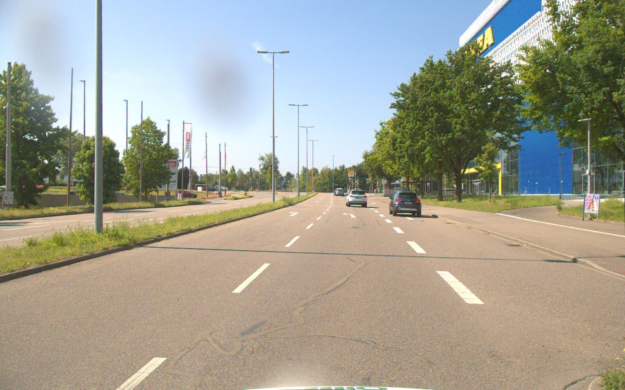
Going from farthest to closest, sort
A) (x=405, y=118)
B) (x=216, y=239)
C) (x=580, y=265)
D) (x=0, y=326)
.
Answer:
(x=405, y=118) → (x=216, y=239) → (x=580, y=265) → (x=0, y=326)

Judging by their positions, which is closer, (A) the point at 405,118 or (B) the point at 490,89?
(B) the point at 490,89

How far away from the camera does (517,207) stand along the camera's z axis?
115ft

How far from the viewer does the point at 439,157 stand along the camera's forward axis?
61.9m

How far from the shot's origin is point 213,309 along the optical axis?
263 inches

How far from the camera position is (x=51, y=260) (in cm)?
941

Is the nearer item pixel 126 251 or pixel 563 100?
pixel 126 251

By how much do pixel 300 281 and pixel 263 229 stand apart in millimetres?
9887

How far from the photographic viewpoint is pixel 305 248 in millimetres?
13726

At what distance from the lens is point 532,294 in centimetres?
810

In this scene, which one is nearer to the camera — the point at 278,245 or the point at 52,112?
the point at 278,245

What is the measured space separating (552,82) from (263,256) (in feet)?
73.8

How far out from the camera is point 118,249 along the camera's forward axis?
1172 cm

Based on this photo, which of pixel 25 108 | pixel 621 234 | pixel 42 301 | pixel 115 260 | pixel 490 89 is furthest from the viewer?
pixel 490 89

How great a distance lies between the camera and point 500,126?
160ft

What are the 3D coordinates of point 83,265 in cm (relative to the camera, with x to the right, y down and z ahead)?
(-429, 129, 965)

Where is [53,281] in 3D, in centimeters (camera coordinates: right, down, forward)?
(-407, 132, 811)

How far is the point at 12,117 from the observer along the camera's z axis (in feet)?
125

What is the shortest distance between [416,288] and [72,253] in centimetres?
658

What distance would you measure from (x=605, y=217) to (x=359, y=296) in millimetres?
20386

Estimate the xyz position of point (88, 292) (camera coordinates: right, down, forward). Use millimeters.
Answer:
(-3223, 1356, 7385)

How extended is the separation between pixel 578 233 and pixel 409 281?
1139 cm

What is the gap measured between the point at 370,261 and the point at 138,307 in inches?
229
